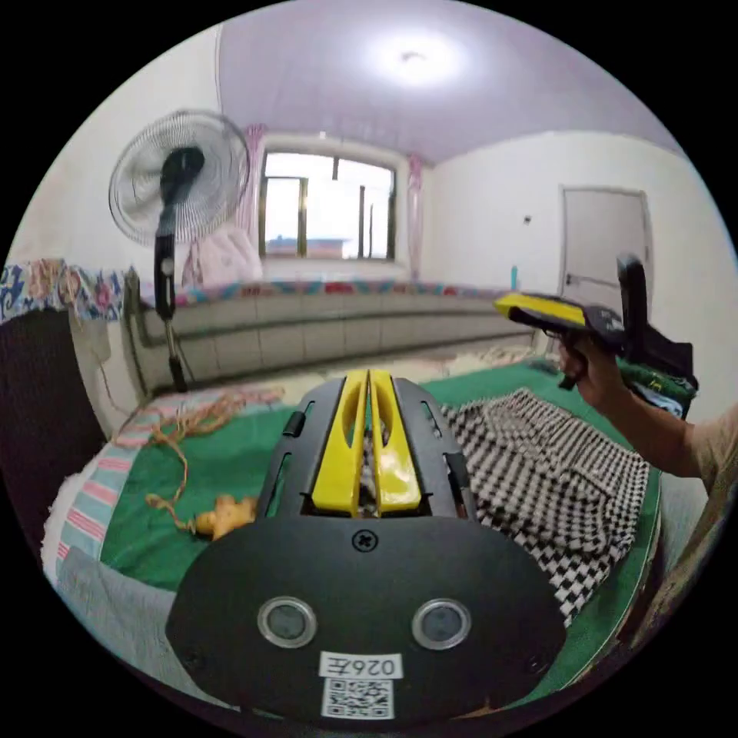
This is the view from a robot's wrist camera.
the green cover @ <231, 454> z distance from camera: 34 cm
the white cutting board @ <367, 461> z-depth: Not in frame
